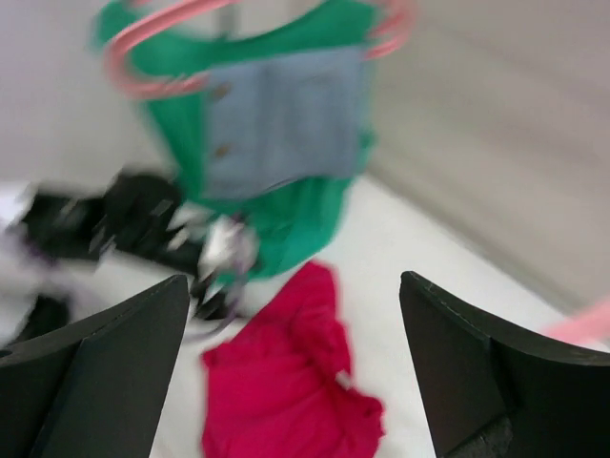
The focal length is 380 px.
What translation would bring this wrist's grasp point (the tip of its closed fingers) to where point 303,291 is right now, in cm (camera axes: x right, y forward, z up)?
(-0.1, 56.1, -9.3)

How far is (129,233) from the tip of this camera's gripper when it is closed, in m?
0.31

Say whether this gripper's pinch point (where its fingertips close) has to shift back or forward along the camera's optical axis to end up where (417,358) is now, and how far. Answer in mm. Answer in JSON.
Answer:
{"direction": "back", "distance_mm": 25}

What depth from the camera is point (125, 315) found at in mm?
100

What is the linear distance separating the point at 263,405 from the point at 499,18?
2.334 ft

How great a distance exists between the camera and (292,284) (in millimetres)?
722

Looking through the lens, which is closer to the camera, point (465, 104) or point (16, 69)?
point (16, 69)

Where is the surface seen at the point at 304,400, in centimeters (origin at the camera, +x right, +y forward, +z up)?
(-0.4, 56.4, -25.3)

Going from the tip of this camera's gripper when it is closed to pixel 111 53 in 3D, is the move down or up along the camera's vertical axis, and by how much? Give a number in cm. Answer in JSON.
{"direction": "up", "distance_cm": 19.3}

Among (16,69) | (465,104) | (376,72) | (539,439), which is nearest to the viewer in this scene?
(539,439)

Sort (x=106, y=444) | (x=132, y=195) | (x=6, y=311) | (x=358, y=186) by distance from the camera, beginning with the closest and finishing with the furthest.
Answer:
(x=106, y=444) → (x=132, y=195) → (x=6, y=311) → (x=358, y=186)

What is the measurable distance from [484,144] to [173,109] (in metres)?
0.57

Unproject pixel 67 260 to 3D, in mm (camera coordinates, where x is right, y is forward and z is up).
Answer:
(-255, 397, -31)

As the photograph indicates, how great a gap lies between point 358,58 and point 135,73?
0.919 feet

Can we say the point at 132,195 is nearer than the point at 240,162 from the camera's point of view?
Yes

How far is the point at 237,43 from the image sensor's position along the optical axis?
0.51 meters

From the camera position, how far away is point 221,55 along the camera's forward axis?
50.9cm

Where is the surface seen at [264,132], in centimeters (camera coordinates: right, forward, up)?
(-5.6, 49.9, 13.2)

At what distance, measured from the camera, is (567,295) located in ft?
2.51

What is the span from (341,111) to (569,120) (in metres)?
0.38

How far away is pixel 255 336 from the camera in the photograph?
2.028ft

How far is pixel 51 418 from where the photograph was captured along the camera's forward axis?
7.0 cm

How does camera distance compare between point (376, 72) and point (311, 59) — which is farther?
point (376, 72)

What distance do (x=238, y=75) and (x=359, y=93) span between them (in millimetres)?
176

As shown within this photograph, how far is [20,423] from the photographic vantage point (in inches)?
2.47

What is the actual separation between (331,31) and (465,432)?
0.52 meters

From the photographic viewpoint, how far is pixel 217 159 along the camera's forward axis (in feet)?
1.62
